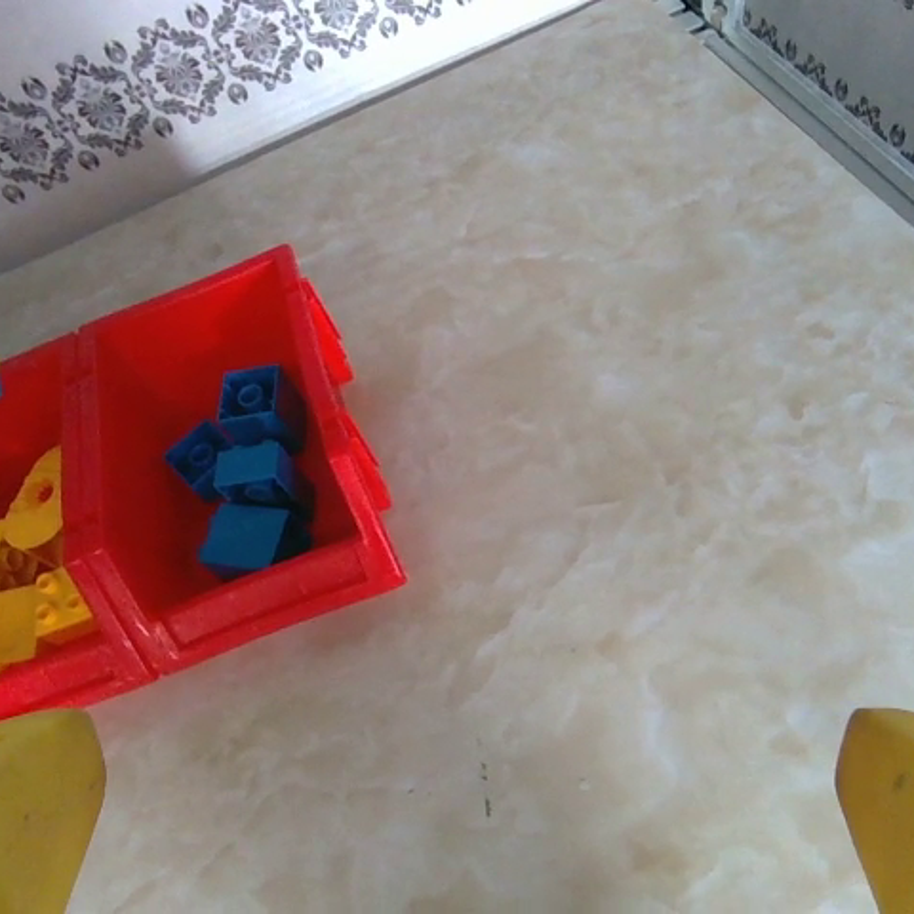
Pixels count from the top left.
Query: When listing objects in order starting from the image's right edge, does the blue brick at column 193, row 457 come before or after the gripper?
Result: After.
Query: Which side edge of the frame is the blue brick at column 193, row 457 farthest from: left or right?
Result: Right.
